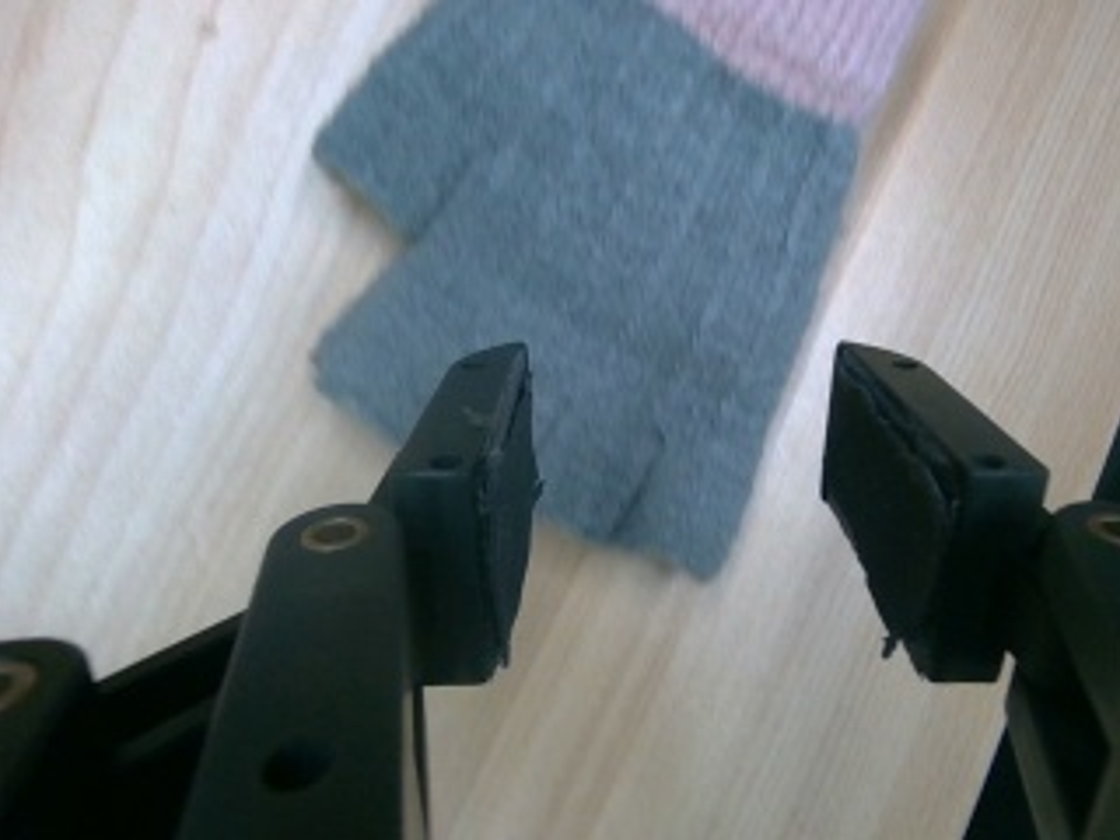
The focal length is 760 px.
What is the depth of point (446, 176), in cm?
16.5
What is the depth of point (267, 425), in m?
0.158
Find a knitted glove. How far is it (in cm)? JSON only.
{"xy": [617, 180], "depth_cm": 17.2}
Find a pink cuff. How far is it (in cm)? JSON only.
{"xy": [817, 47], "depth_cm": 18.3}
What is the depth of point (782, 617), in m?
0.172
